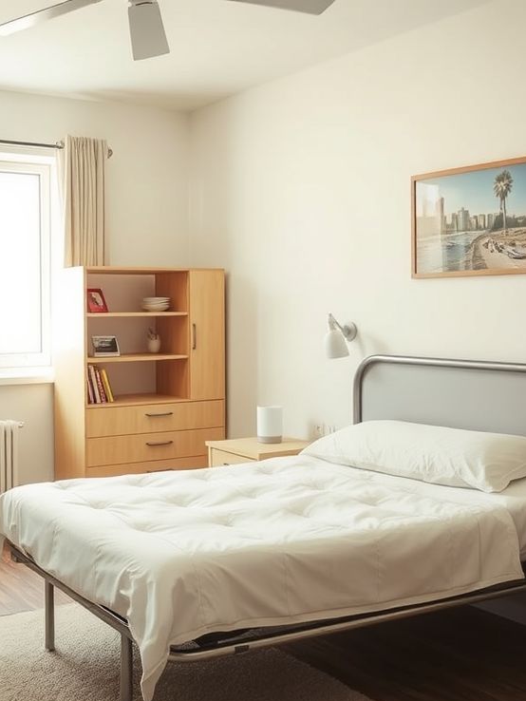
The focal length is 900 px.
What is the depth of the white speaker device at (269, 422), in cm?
469.9
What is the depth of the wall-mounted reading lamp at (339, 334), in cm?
433.2
